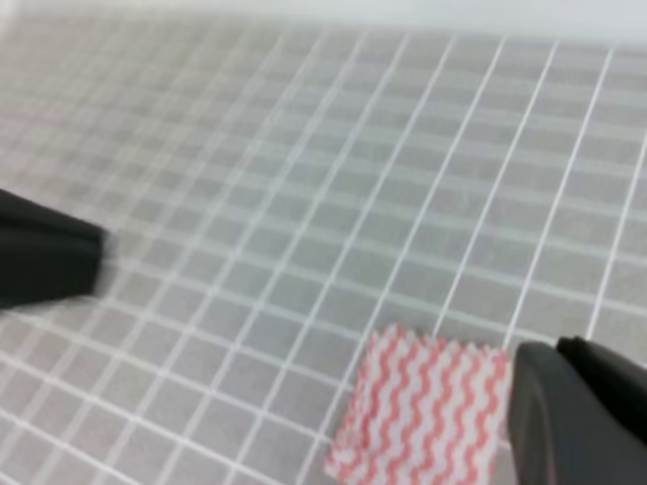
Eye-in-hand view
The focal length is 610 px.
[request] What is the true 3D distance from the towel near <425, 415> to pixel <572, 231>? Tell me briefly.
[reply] Around 192 mm.
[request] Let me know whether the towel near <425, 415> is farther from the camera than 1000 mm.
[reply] no
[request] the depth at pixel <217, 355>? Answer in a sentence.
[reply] It's roughly 494 mm from the lens.
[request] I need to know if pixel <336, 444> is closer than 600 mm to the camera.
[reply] yes
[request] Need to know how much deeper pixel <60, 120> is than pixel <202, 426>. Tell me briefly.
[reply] Roughly 331 mm farther from the camera.
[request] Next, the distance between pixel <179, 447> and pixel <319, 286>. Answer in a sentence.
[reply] That's roughly 168 mm.
